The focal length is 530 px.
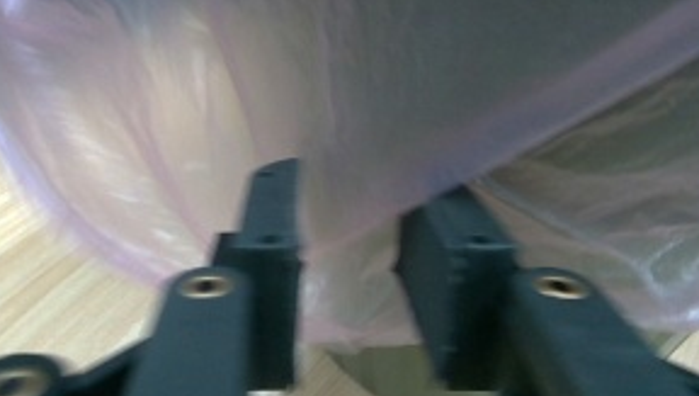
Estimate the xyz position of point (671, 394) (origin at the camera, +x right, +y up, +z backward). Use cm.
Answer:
(3.3, -2.1, -5.7)

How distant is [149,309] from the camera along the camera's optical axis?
9.50 inches

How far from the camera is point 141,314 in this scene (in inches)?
9.44

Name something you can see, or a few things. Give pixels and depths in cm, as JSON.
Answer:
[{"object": "bin", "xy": [401, 377], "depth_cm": 20.0}]

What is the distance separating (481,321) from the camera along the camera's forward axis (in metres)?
0.081

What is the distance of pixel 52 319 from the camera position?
23.8cm

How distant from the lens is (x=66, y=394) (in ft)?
0.192

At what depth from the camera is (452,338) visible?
0.082m

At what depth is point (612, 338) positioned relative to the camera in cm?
6.6

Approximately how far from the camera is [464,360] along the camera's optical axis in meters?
0.083
